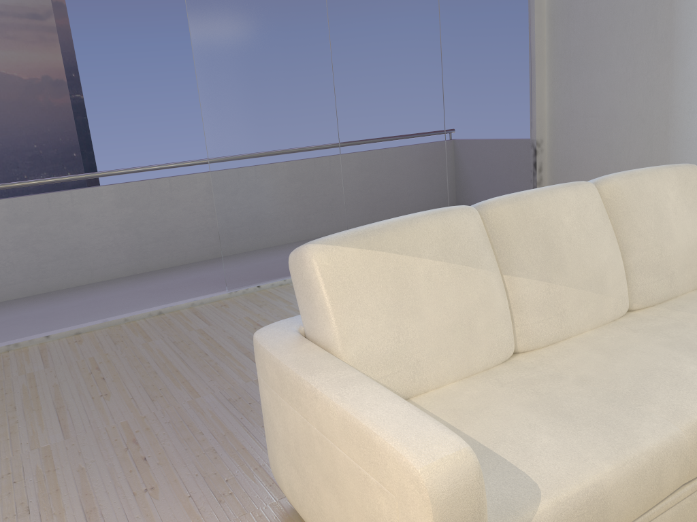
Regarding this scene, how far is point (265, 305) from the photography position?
154 inches

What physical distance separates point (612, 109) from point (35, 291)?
4716mm

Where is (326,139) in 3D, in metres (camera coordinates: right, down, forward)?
(-0.16, -0.88, 4.36)

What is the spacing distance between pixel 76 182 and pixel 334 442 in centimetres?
979

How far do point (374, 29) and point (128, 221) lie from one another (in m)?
2.42

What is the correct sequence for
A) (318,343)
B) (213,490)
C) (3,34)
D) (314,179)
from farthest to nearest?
(3,34)
(314,179)
(213,490)
(318,343)

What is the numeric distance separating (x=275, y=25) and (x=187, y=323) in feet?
6.71

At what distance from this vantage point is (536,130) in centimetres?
538

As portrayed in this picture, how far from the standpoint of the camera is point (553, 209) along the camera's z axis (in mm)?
2039

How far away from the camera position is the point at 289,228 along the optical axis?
14.2ft

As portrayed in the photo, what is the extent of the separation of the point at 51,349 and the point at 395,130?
2823mm

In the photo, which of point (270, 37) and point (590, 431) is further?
point (270, 37)

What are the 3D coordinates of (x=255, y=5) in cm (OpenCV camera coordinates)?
(-61, -167, 394)

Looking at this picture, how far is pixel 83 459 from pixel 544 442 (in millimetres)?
1709

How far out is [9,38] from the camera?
872 centimetres

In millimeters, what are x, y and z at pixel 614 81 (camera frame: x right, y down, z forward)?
(2107, -1422, 4785)

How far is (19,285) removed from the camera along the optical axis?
177 inches

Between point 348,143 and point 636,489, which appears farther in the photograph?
point 348,143

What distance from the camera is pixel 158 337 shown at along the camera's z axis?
3497 millimetres

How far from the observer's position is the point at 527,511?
1220 millimetres

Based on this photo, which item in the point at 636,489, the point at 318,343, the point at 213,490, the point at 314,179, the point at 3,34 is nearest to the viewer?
the point at 636,489

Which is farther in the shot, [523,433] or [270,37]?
[270,37]

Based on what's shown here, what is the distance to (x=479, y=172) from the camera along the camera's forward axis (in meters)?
5.17
